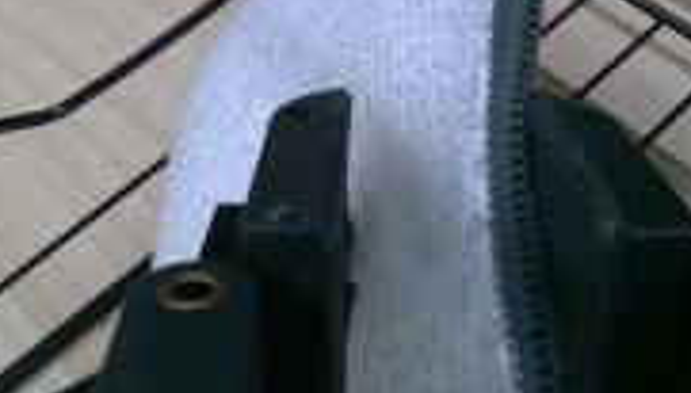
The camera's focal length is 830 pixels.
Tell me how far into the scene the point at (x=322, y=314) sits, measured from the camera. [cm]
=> 7.4 centimeters
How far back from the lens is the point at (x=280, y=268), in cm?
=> 7.3 centimeters
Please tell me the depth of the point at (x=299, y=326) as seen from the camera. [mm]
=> 74 millimeters
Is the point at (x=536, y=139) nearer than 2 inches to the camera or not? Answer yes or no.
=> no
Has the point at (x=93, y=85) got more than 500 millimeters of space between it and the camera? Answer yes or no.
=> no
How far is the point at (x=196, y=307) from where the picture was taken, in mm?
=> 68 millimeters
